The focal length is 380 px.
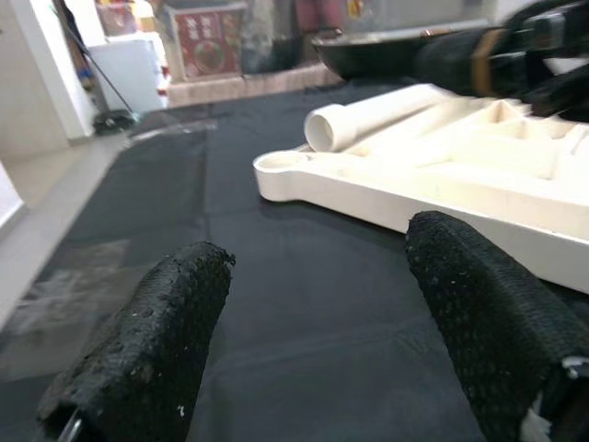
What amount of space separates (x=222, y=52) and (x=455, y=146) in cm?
89.1

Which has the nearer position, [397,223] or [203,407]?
[203,407]

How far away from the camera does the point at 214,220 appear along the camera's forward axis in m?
0.341

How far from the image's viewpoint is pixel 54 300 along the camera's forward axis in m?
0.262

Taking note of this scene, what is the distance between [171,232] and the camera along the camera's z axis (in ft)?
1.087

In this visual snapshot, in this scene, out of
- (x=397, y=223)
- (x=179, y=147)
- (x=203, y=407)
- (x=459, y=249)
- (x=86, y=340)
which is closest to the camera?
(x=459, y=249)

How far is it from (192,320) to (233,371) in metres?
0.136

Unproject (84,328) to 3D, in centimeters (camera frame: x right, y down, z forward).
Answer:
(-13.5, 6.8, 23.5)

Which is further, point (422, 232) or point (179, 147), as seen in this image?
point (179, 147)

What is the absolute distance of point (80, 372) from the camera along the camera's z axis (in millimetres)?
56

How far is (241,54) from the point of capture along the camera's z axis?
1057 mm

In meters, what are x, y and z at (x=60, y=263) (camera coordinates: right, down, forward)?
(-0.194, 0.036, 0.304)

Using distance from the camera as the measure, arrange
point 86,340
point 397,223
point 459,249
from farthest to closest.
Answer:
point 397,223 > point 86,340 > point 459,249

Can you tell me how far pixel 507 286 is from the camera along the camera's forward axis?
6.7 cm

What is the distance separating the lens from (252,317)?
0.757 ft

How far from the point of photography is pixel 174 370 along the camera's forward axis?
0.217 ft

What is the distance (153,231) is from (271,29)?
89.9cm

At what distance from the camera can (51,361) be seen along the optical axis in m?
0.214

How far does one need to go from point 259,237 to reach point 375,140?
164 millimetres

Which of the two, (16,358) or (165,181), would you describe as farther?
(165,181)

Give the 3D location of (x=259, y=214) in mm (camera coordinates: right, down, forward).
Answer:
(-36, -5, 343)

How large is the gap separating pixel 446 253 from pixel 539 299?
0.023 m

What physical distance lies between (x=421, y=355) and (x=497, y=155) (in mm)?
213
